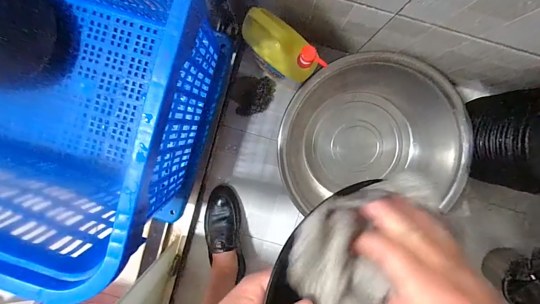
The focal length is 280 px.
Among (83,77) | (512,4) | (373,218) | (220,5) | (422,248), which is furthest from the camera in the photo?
(220,5)

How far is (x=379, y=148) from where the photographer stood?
0.824 m

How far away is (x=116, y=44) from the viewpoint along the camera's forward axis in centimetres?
62.7

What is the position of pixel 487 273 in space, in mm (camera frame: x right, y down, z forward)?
(612, 343, 800)

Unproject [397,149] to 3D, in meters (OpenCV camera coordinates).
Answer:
(0.367, -0.009, 0.819)

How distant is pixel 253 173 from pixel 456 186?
0.527 metres

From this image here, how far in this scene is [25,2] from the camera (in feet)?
1.996

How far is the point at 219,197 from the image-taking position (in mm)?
816

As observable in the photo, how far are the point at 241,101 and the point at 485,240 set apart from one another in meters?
0.828

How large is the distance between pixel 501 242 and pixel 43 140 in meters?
1.227

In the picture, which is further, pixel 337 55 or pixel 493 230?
pixel 493 230

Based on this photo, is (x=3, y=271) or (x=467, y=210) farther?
(x=467, y=210)

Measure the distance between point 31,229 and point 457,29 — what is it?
2.487 ft

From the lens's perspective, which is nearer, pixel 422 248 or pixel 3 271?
pixel 422 248

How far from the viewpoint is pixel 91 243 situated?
0.430m

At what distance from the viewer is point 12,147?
0.629m

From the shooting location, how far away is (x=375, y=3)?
498 millimetres

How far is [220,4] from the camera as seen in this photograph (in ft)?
2.297

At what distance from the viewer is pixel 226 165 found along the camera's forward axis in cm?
82.8

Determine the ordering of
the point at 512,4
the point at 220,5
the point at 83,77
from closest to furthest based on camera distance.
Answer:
1. the point at 512,4
2. the point at 83,77
3. the point at 220,5

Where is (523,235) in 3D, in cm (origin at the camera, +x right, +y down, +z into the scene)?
(68.9, 22.7, 77.0)

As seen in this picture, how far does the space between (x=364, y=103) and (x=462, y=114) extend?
0.241 meters

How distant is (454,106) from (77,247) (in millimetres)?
808
